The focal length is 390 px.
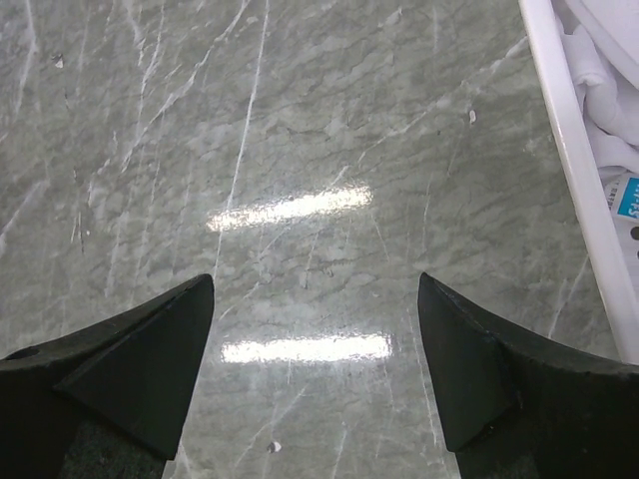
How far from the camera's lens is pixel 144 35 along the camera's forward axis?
322 mm

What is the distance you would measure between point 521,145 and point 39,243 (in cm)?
41.8

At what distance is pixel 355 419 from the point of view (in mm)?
265

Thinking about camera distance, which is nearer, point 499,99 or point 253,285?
point 499,99

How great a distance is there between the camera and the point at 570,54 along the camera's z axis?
0.155m

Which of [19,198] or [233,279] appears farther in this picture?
[19,198]

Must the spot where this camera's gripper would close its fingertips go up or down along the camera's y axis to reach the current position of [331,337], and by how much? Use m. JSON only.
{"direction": "down", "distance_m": 0.050}

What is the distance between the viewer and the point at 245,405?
0.294 m

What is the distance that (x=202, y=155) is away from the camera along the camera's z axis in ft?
0.997

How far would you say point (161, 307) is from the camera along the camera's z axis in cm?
10.7

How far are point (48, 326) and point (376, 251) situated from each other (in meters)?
0.326

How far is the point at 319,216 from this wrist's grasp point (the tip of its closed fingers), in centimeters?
12.6

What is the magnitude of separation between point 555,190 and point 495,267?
0.181 feet

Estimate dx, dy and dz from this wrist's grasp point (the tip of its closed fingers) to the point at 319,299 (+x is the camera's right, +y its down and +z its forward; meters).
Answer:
(0.000, 0.025, 0.123)

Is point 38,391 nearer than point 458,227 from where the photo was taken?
Yes

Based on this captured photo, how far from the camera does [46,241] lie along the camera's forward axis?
1.204 feet

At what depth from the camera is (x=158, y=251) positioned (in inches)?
12.61

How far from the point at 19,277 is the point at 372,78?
1.257 feet

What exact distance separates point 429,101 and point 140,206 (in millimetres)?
242

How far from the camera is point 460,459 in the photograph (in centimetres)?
10.0

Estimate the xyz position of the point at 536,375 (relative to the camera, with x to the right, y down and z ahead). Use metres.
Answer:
(0.034, 0.023, 0.063)

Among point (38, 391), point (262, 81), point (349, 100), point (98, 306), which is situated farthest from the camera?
point (98, 306)

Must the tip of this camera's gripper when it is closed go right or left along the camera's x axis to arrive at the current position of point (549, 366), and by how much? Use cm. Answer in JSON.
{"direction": "right", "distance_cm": 4.3}

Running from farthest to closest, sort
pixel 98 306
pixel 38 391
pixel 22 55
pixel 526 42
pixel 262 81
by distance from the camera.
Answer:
pixel 22 55 → pixel 98 306 → pixel 262 81 → pixel 526 42 → pixel 38 391

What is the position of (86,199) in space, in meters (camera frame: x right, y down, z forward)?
(-0.215, -0.035, 0.348)

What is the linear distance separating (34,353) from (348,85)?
23.5cm

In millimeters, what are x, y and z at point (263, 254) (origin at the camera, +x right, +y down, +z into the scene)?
(-47, 13, 287)
